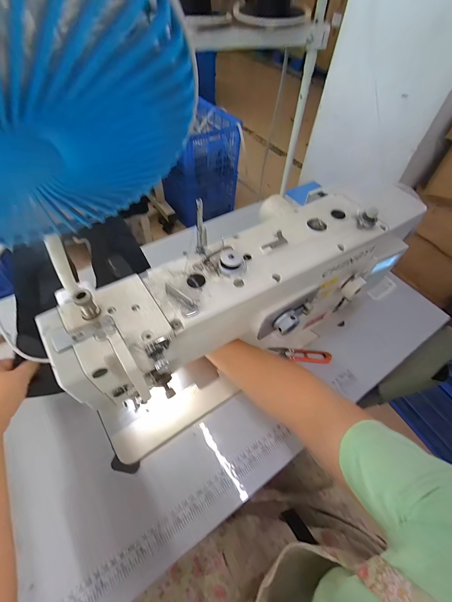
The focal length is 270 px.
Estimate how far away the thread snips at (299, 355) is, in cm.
51.0
